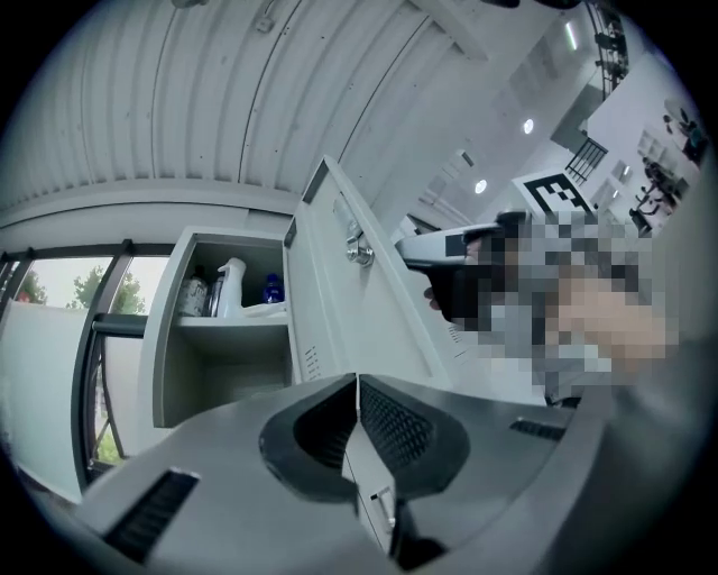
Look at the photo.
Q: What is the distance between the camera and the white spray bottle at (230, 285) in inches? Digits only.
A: 14.9
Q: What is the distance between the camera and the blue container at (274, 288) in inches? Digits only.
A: 21.0
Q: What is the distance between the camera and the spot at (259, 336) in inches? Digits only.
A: 15.0
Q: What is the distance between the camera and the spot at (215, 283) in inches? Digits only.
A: 15.5
